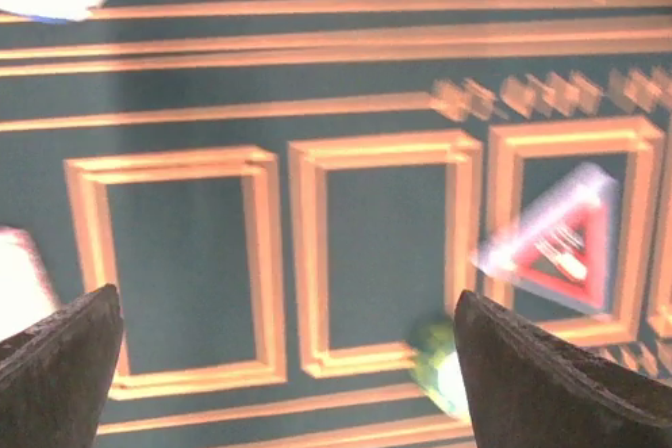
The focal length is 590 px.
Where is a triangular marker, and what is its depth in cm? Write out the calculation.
Position in the image: (546, 255)
Edges: (539, 294), (590, 164)
Apparent size = √((590 - 539)² + (294 - 164)²) = 140 px
Real size ≈ 6.5 cm
Depth = focal length × real size / apparent size = 590 × 6.5 / 140 = 27.4 cm
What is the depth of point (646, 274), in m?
0.293
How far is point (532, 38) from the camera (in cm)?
25.1
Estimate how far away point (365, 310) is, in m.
0.274
